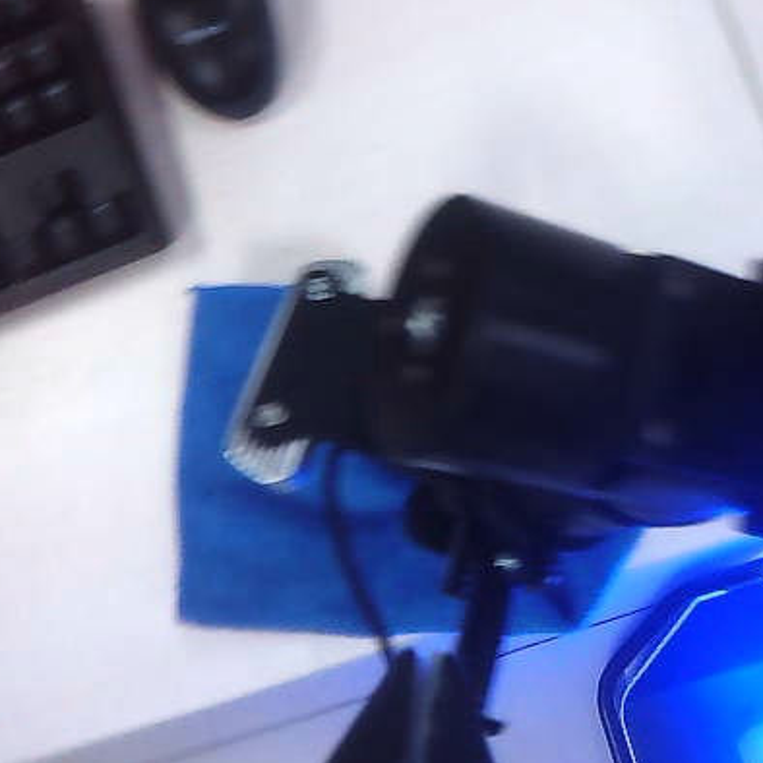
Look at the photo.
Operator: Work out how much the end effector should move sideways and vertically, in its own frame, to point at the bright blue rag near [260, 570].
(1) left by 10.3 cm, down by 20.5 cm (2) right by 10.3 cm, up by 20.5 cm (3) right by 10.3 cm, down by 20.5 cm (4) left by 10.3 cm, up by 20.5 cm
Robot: (1)
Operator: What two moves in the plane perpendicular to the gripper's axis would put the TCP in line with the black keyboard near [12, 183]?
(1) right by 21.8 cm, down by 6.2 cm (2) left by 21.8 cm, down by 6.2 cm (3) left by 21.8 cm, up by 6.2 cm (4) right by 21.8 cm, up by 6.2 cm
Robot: (2)
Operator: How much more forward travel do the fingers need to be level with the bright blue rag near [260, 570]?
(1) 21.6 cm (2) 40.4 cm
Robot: (1)
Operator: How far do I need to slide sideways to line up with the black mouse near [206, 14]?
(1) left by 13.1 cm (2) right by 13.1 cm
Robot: (1)
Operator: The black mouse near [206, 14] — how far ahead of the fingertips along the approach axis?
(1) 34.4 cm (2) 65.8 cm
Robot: (1)
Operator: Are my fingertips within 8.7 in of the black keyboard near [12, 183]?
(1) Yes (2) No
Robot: (2)
